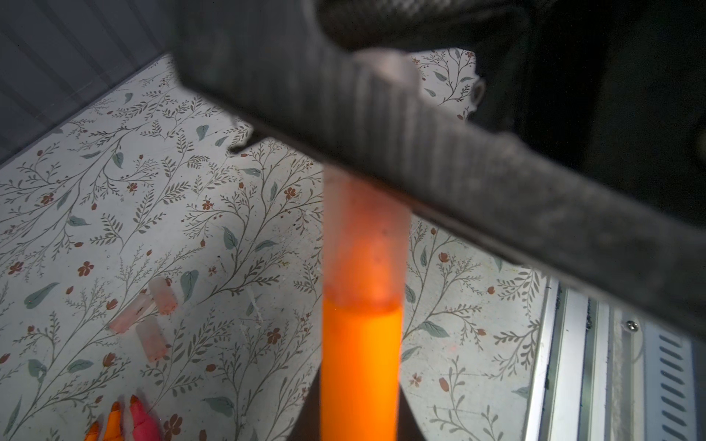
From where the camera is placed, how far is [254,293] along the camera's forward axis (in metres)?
0.269

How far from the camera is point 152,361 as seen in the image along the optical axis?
0.777ft

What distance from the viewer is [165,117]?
0.396 m

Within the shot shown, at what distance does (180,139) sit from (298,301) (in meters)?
0.301

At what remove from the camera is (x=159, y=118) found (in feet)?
1.297

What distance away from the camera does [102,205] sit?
323mm

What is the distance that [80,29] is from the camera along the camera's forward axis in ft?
1.310

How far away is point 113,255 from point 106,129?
220 mm

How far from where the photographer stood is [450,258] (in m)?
0.284

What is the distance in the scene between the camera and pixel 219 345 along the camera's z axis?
246 mm

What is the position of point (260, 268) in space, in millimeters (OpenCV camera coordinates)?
(-106, 51, 282)

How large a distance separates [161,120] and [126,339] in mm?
308

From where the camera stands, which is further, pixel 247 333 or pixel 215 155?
pixel 215 155

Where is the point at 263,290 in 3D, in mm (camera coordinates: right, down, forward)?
(-99, 71, 271)

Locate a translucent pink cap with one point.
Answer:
(363,236)

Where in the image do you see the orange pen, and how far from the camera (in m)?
(360, 363), 0.051 m

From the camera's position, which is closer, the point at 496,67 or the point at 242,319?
the point at 496,67

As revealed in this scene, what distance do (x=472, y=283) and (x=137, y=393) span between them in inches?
13.52

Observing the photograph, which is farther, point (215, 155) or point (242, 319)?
point (215, 155)
